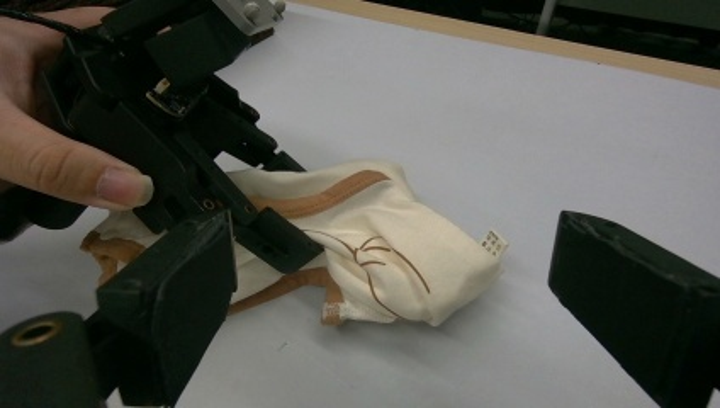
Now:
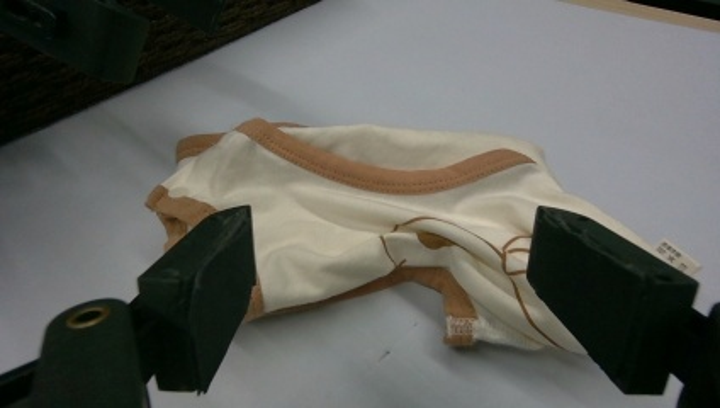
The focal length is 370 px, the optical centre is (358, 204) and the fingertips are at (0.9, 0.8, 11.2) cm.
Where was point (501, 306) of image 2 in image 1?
[358, 290]
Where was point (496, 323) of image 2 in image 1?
[357, 304]
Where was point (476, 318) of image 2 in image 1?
[343, 302]
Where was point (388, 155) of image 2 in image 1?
[274, 190]
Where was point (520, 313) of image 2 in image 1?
[369, 294]
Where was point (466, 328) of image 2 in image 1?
[335, 310]
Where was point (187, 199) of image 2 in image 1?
[116, 239]
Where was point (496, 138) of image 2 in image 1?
[360, 163]
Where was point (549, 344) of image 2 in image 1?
[394, 316]
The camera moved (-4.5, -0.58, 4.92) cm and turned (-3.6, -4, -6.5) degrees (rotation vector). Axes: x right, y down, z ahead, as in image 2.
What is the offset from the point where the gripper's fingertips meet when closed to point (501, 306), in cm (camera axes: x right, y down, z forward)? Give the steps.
Match in image 1: (358, 290)
Lens distortion: small
Without the rotation = (358, 290) rotated by (3.6, 4, 6.5) degrees = (375, 267)
Shift in x = 375 − 501 = -126 px
Pixels from centre = 375 − 358 = 17 px
Depth = (focal length × move right − pixels from centre × move ahead) ÷ shift = (370 × (-4.5) − 17 × 4.92) ÷ (-126) = (-1665 − 83.64) ÷ (-126) = -1748.64 ÷ (-126) = 13.9 cm
Right of the camera = (x − centre x) × depth ÷ focal length = (501 − 358) × 13.9 ÷ 370 = 5.4 cm
Down from the camera = (y − centre y) × depth ÷ focal length = (306 − 204) × 13.9 ÷ 370 = 3.8 cm
Offset = (right, down, depth) − fingertips = (5.4, 3.8, 13.9) − (0.9, 0.8, 11.2) = (4.5, 3.0, 2.7) cm
Would the fingertips close on that exact spot? no
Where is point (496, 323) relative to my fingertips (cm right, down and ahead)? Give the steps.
Match in image 1: (357, 304)
Lens distortion: small
Without the rotation = (357, 304) rotated by (3.6, 4, 6.5) degrees = (373, 280)
Shift in x = 373 − 496 = -123 px
Pixels from centre = 373 − 358 = 15 px
Depth = (focal length × move right − pixels from centre × move ahead) ÷ shift = (370 × (-4.5) − 15 × 4.92) ÷ (-123) = (-1665 − 73.8) ÷ (-123) = -1738.8 ÷ (-123) = 14.1 cm
Right of the camera = (x − centre x) × depth ÷ focal length = (496 − 358) × 14.1 ÷ 370 = 5.3 cm
Down from the camera = (y − centre y) × depth ÷ focal length = (323 − 204) × 14.1 ÷ 370 = 4.5 cm
Offset = (right, down, depth) − fingertips = (5.3, 4.5, 14.1) − (0.9, 0.8, 11.2) = (4.4, 3.7, 2.9) cm
Would the fingertips close on that exact spot? no
